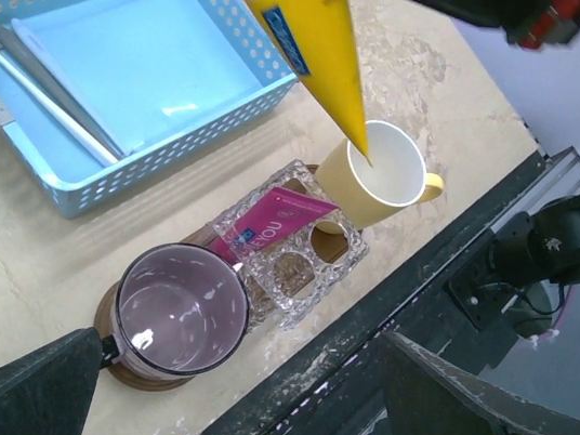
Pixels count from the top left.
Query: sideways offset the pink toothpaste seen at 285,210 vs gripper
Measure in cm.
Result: It's 2.3 cm to the right.
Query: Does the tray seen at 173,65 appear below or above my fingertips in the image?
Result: In the image, the tray seen at 173,65 is above the fingertips.
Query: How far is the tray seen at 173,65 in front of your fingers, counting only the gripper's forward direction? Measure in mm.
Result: 402 mm.
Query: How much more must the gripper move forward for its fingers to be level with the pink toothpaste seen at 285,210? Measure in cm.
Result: That'd be 14.7 cm.
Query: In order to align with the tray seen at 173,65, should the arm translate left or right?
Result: I'm going with left.
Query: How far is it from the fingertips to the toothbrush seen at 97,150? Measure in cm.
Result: I'd put it at 33.3 cm.
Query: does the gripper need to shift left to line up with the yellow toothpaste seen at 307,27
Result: no
